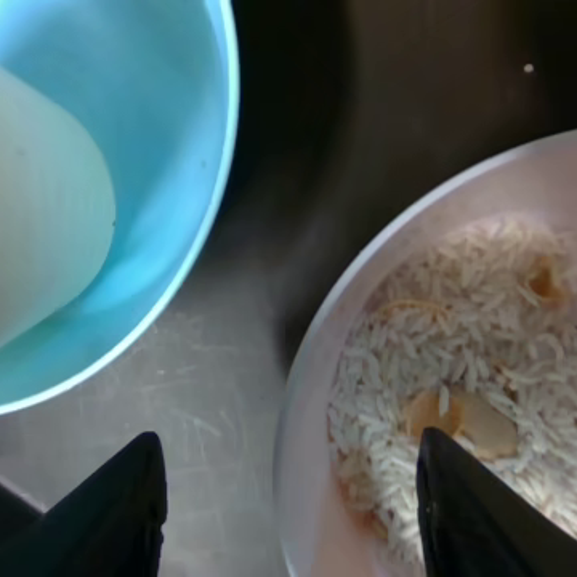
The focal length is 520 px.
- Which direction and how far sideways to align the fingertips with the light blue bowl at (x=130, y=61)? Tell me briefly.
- Best guess: 0.039 metres left.
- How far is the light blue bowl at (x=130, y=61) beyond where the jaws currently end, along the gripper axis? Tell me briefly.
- 0.071 metres.
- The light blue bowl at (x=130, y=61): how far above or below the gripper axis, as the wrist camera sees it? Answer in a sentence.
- Go 0.068 metres up.
